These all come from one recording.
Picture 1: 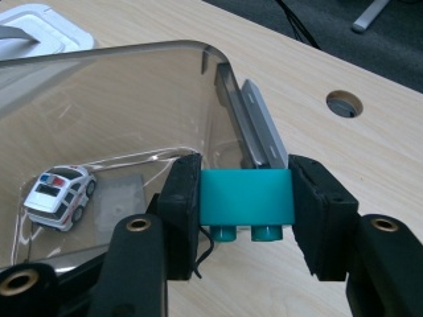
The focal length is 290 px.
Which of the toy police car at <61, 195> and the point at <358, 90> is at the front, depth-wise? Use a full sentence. Between the toy police car at <61, 195> and the point at <358, 90>, the lens is nearest to the toy police car at <61, 195>.
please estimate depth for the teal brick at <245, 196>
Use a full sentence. The camera is separated from the teal brick at <245, 196> by 3.7 inches.
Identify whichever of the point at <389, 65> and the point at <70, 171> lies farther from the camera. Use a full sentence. As for the point at <389, 65> and the point at <70, 171>, the farther away is the point at <389, 65>.
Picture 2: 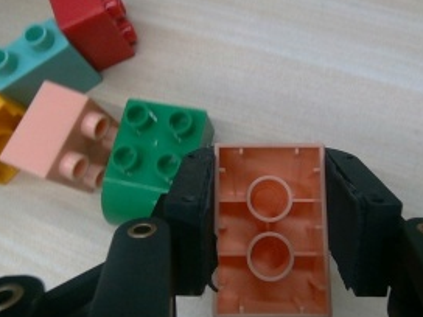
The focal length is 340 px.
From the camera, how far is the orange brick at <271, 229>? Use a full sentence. The orange brick at <271, 229> sits 3.5 inches from the camera.
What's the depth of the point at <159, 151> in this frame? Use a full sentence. The point at <159, 151> appears at a camera distance of 4.9 inches.
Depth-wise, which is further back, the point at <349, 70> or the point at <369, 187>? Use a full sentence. Out of the point at <349, 70> and the point at <369, 187>, the one further from the camera is the point at <349, 70>.
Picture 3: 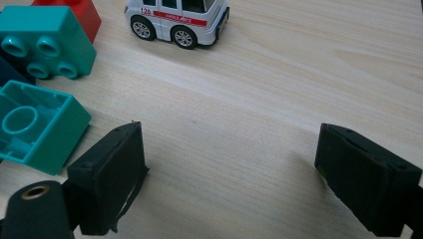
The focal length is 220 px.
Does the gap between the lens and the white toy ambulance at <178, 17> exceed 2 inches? yes
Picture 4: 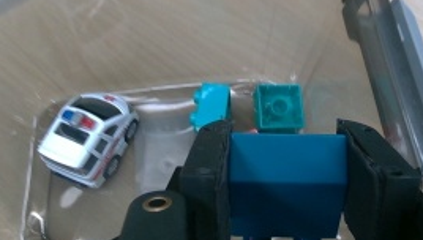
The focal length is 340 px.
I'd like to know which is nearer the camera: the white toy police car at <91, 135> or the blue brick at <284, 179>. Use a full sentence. Of the white toy police car at <91, 135> and the blue brick at <284, 179>, the lower depth value goes to the blue brick.
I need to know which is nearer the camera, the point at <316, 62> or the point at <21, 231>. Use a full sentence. In the depth comparison of the point at <316, 62> and the point at <21, 231>, the closer one is the point at <316, 62>.
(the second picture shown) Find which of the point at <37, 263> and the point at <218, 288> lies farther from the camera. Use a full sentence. Of the point at <37, 263> and the point at <218, 288>, the more remote from the camera is the point at <37, 263>.
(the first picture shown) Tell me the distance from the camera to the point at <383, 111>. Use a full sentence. The point at <383, 111> sits 14.8 inches from the camera.
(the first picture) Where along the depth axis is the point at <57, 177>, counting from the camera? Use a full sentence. The point at <57, 177> lies at roughly 10.4 inches from the camera.
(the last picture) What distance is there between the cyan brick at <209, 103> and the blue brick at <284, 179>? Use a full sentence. Measured in 3D, the distance from the cyan brick at <209, 103> to the blue brick at <284, 179> is 5.8 inches.
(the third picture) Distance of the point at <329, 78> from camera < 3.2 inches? no
